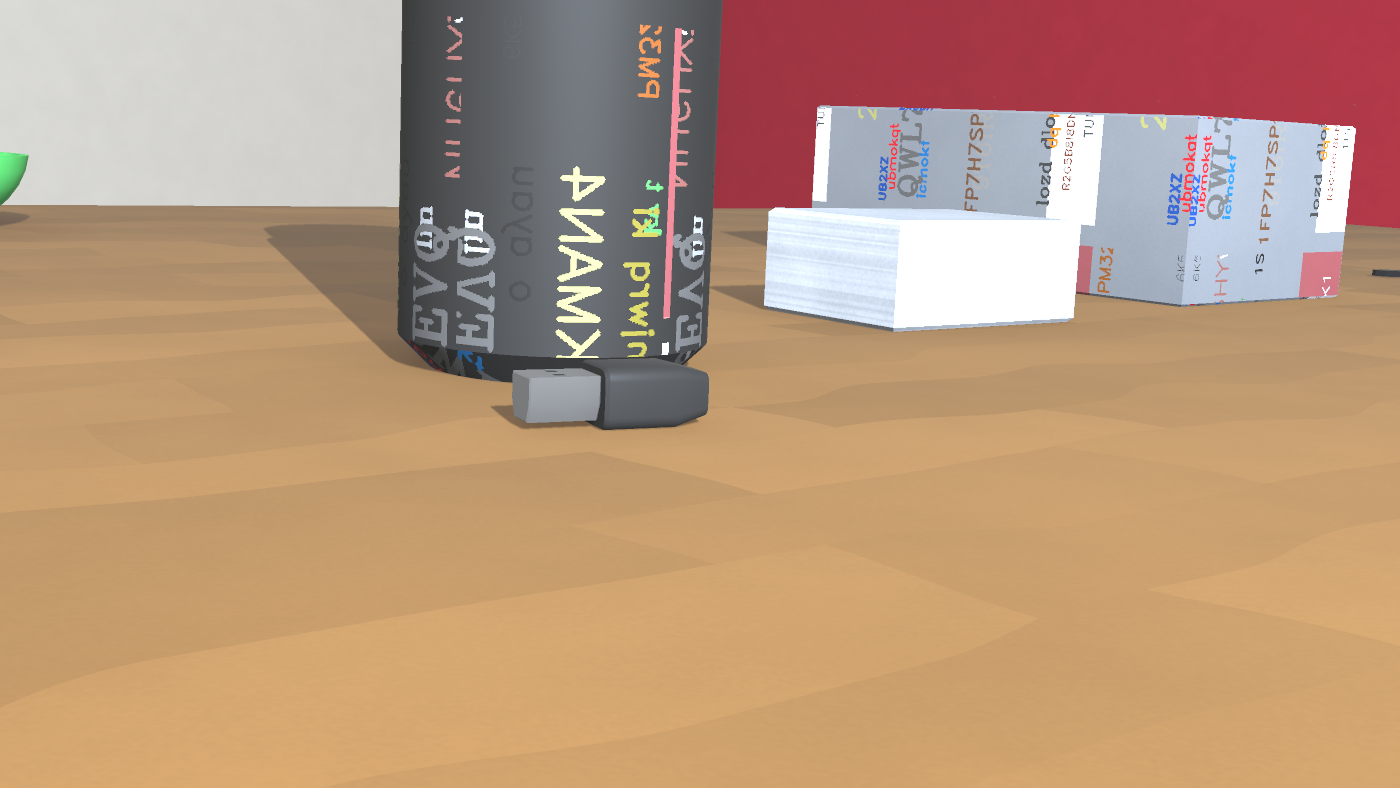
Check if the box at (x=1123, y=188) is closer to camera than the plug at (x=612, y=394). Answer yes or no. No
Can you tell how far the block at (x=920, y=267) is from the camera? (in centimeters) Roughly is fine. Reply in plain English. The camera is 41 cm from the block at (x=920, y=267).
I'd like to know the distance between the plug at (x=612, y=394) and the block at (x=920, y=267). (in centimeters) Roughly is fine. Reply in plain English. I'd say 17 cm.
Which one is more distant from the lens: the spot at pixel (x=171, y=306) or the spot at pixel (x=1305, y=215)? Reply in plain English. The spot at pixel (x=1305, y=215) lies farther out.
